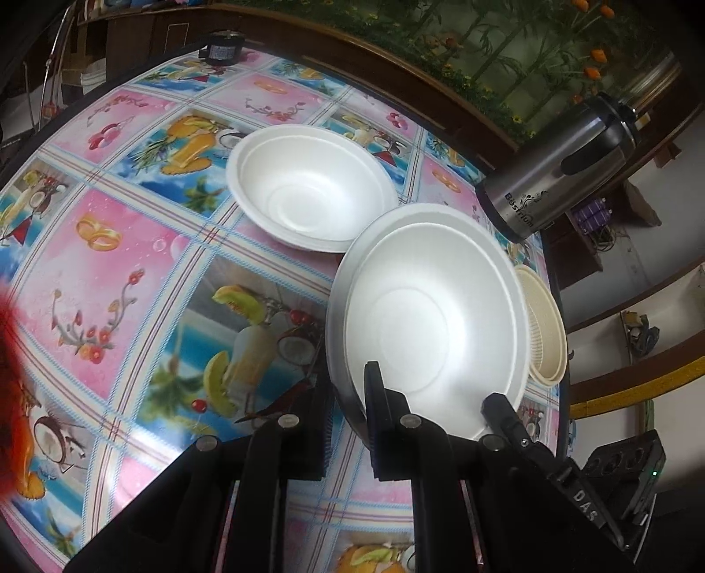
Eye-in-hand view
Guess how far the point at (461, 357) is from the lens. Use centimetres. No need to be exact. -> It's about 17 cm away.
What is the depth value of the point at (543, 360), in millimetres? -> That's 264 mm.
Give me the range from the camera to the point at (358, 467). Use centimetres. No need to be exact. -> Roughly 15 cm from the viewpoint.
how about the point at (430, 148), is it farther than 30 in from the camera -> no
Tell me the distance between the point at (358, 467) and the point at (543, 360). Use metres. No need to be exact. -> About 0.26 m apart.
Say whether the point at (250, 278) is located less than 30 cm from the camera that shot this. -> yes
